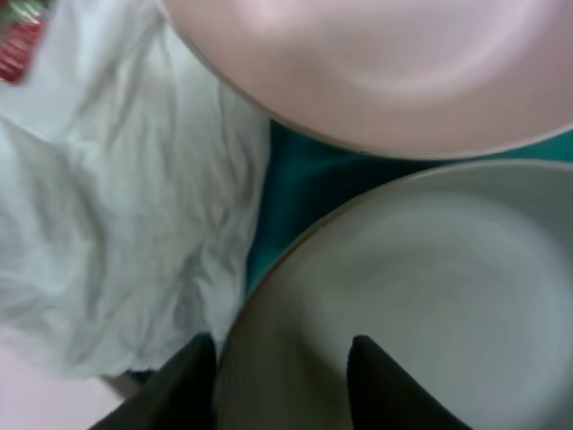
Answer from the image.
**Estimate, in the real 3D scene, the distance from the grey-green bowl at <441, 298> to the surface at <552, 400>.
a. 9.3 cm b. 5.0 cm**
b

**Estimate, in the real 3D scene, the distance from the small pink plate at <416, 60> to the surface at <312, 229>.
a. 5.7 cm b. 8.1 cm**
a

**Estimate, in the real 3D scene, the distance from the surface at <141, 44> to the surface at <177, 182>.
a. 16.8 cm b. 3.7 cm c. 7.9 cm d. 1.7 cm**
b

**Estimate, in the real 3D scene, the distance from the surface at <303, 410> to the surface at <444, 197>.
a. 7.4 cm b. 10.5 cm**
a

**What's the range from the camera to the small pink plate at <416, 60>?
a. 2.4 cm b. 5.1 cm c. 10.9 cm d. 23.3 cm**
c

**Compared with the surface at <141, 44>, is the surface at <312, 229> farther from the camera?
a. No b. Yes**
b

